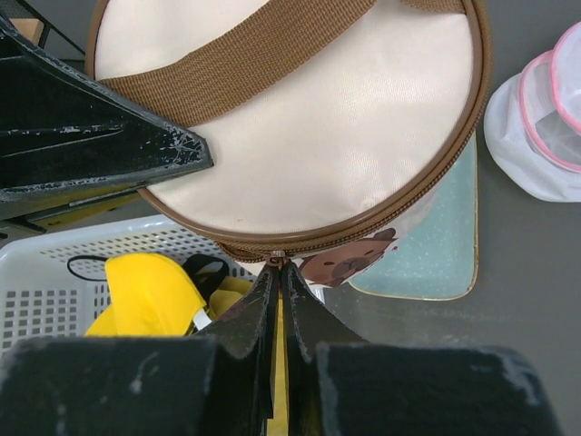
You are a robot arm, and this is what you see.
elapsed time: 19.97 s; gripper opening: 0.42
### By what amount is the surface at 147,134 deeper than the surface at 411,365? Tell me briefly.
I'd say 10.9 centimetres.

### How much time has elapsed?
19.97 s

### Identify the one closer to the camera: the surface at 85,403 or the surface at 296,127. Tell me briefly.
The surface at 85,403 is nearer the lens.

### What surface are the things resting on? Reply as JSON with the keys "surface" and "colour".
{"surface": "flat, smooth surface", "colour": "grey"}

### What's the camera-distance offset of the surface at 578,239 beyond the surface at 332,169? Tell me briefly.
The surface at 578,239 is 22.3 centimetres farther back.

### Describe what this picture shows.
A black gripper holds the edge of a white bag with brown trim, above a grey surface with a white plastic basket holding yellow items, a pale green flat object and a white mesh item with pink edging.

### Could you estimate how far the spot at 236,68 is from the camera? Tell me briefly.
14.2 centimetres or so.

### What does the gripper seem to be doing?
Picking up a white bag

